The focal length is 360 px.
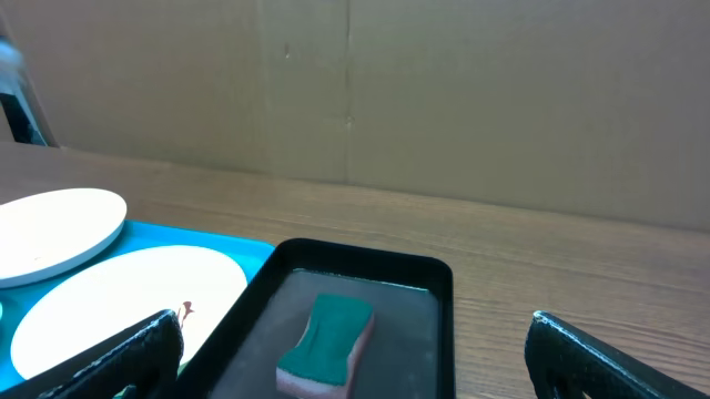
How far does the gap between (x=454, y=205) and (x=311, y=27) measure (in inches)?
14.20

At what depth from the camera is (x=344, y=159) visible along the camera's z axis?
63.4 centimetres

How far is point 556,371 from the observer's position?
81 mm

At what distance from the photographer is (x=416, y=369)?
29.7cm

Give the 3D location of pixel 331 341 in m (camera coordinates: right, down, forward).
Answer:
(-0.017, 0.115, 0.287)

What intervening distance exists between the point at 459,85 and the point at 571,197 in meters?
0.25

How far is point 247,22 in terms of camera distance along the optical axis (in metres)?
0.57

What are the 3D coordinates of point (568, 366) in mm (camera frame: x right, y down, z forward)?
(47, 36, 77)

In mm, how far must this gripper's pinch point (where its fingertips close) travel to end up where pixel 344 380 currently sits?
189

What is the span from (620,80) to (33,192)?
2.962ft

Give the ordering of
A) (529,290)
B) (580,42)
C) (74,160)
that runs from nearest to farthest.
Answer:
(529,290) < (580,42) < (74,160)

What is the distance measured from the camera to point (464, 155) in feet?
1.88

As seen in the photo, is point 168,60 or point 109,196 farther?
point 168,60

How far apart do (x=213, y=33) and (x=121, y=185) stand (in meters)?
0.31

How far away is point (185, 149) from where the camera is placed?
2.388ft

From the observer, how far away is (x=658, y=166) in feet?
1.65

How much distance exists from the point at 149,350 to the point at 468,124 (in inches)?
21.29

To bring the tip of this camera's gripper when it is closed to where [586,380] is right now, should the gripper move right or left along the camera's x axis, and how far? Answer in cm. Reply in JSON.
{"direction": "right", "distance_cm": 4.7}

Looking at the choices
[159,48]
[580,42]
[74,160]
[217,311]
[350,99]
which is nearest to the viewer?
[217,311]

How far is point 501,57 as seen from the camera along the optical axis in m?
0.50

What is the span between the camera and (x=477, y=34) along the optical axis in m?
0.49

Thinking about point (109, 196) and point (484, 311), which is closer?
point (484, 311)

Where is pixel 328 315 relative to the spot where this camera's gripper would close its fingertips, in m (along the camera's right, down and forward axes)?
(-0.020, 0.067, 0.219)

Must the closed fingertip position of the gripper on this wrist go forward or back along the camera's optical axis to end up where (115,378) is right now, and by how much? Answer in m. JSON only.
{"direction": "back", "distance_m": 0.025}

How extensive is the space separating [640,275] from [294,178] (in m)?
0.53

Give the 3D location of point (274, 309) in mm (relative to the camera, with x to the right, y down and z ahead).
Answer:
(-77, 111, 357)

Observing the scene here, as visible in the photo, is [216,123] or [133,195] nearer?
[133,195]
